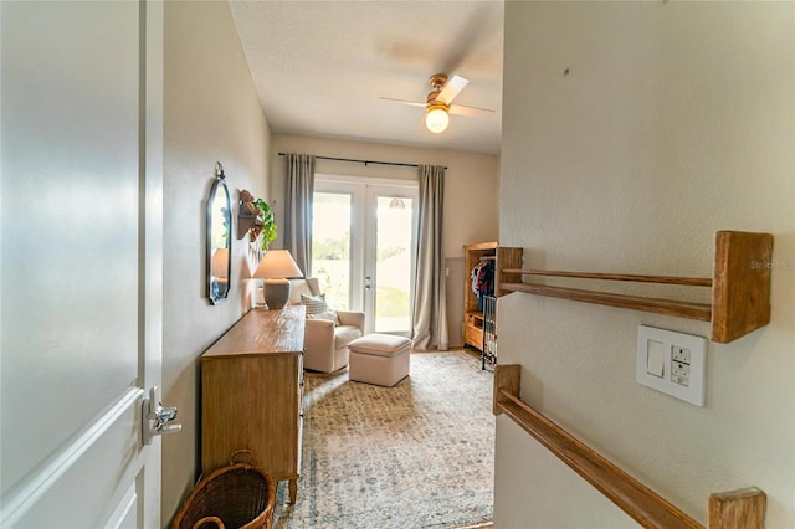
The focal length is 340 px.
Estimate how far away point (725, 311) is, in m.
0.472
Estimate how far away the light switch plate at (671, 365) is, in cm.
61.1
